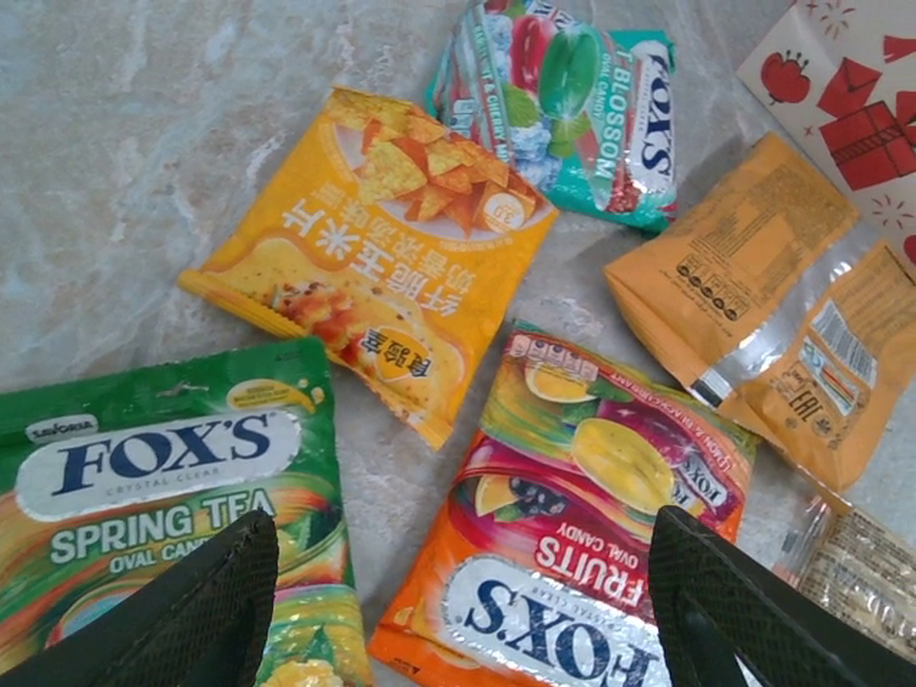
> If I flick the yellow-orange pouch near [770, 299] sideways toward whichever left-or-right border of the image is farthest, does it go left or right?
Left.
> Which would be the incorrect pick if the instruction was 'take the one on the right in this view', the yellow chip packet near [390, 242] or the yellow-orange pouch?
The yellow chip packet.
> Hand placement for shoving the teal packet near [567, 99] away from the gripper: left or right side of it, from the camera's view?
Left.
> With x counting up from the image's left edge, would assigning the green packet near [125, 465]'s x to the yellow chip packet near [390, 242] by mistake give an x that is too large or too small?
Too small.
